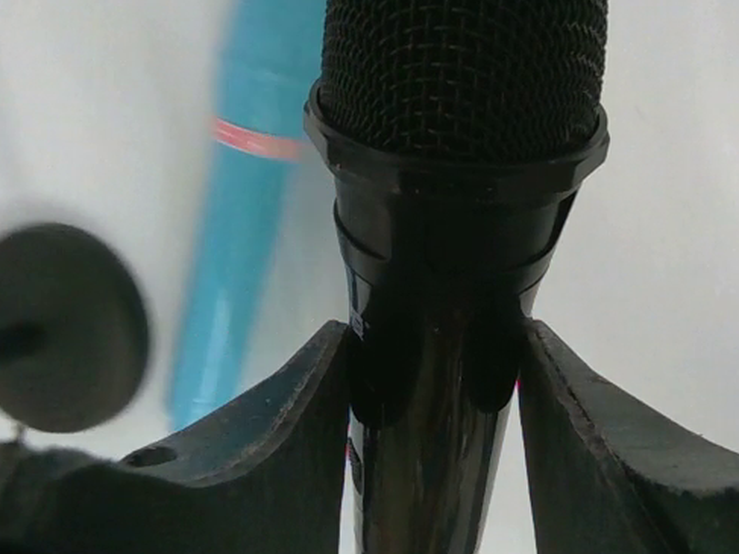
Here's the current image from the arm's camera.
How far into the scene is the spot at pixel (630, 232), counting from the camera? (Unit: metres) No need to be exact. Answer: 0.26 m
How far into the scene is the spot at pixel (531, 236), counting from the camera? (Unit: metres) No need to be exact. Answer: 0.10 m
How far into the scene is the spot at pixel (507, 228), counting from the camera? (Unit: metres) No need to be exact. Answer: 0.10 m
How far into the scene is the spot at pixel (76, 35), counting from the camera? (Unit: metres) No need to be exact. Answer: 0.32 m
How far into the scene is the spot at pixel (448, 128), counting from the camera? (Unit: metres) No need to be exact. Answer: 0.09 m
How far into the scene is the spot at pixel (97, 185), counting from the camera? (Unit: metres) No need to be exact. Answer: 0.33 m
